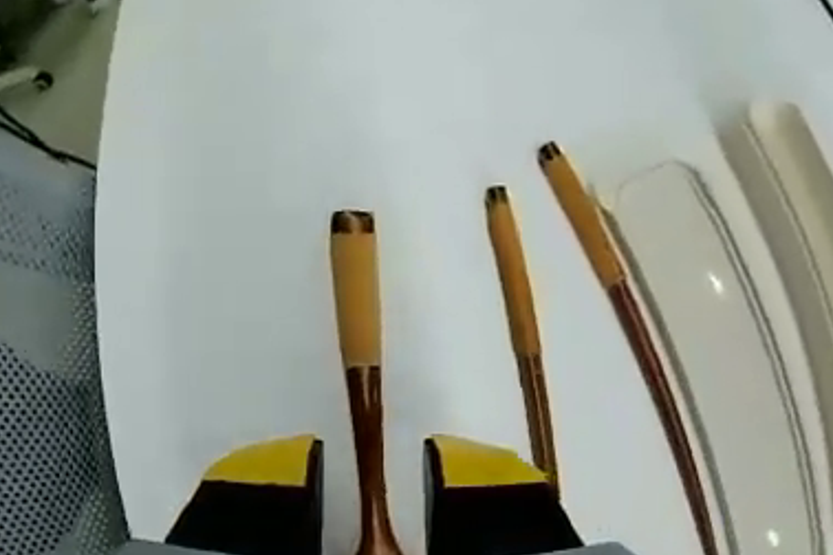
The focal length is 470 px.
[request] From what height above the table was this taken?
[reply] ~15.8 cm.
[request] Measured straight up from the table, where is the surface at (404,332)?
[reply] ~0.0 cm.
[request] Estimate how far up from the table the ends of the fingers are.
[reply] ~1.9 cm.
